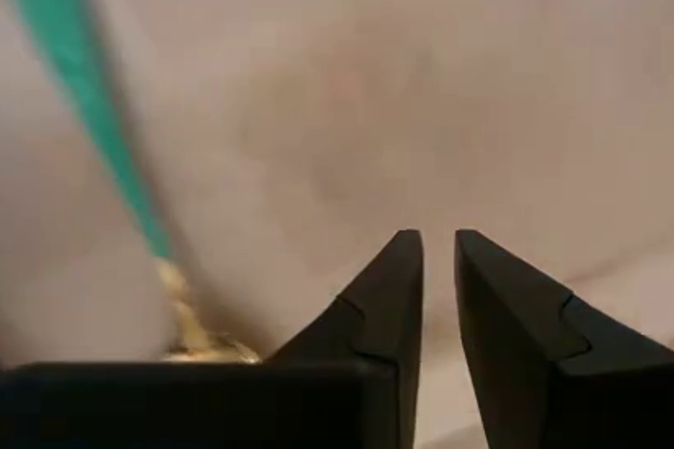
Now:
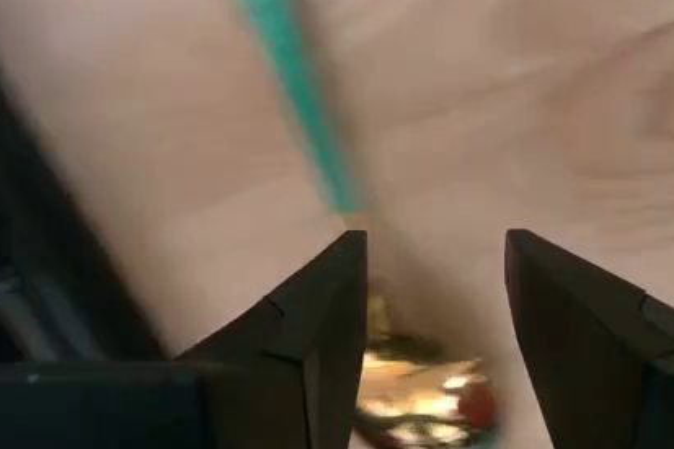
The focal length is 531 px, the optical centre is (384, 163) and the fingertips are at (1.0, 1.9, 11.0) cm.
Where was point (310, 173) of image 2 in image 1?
[138, 236]
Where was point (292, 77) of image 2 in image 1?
[118, 157]
